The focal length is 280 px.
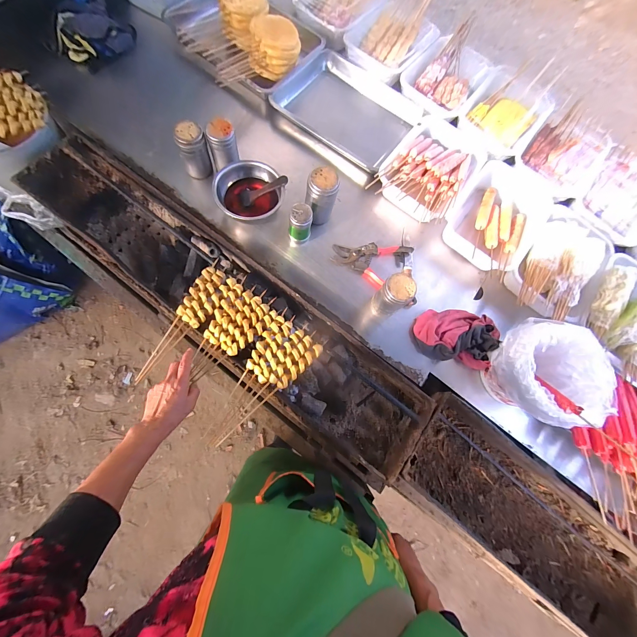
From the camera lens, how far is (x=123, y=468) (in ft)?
1.353

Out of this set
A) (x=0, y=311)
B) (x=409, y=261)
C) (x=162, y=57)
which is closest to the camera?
(x=409, y=261)

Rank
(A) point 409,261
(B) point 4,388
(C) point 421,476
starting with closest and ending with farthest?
(C) point 421,476 → (A) point 409,261 → (B) point 4,388

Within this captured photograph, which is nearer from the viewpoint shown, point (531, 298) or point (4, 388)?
point (531, 298)

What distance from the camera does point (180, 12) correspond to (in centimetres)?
78.3

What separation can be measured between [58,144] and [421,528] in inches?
69.24

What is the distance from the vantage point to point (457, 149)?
2.496 ft

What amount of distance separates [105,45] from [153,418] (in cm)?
91.2

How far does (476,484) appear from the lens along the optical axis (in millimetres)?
635

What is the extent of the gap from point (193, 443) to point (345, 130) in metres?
1.278

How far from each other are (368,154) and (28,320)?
4.519ft

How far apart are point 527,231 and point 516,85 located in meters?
0.437

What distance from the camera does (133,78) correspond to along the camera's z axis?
745 mm

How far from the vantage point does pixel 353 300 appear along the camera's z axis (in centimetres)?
67.6

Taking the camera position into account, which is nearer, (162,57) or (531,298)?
(531,298)

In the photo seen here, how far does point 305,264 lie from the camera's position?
2.242 feet

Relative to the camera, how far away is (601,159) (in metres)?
0.754

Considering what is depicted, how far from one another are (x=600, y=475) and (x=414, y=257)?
1.927 feet

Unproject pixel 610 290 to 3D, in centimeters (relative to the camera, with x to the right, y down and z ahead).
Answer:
(65.2, -6.3, 63.3)

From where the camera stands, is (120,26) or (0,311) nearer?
(120,26)

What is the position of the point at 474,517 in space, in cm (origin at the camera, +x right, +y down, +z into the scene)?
(34.1, 43.5, 61.8)

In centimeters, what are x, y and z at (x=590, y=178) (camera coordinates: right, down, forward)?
(72.8, -37.5, 75.8)

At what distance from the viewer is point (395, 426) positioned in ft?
2.124
